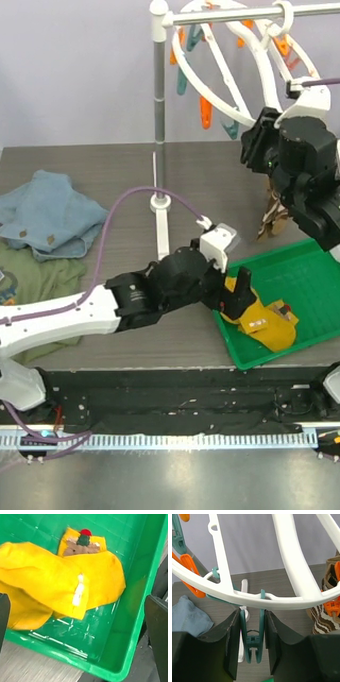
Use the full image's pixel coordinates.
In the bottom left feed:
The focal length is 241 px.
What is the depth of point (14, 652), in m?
0.307
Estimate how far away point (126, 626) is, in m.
0.321
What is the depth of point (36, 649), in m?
0.261
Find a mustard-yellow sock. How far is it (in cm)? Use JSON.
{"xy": [38, 582], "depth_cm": 27.7}
